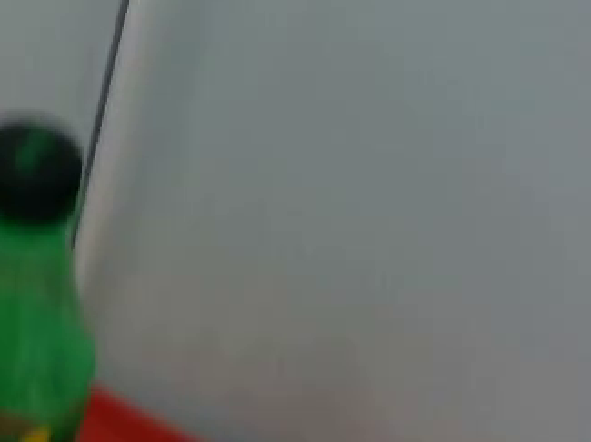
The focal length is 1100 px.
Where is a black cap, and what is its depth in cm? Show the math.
Position in the image: (26, 179)
Edges: (20, 222), (37, 118)
Size in the image = sqrt((37 - 20)^2 + (222 - 118)^2) = 105 px
Physical size: about 3.0 cm
Distance = focal length * physical size / size in the image = 1100 * 3.0 / 105 = 31.4 cm
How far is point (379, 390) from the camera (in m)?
0.486
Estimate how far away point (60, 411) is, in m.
0.353
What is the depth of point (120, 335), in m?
0.534
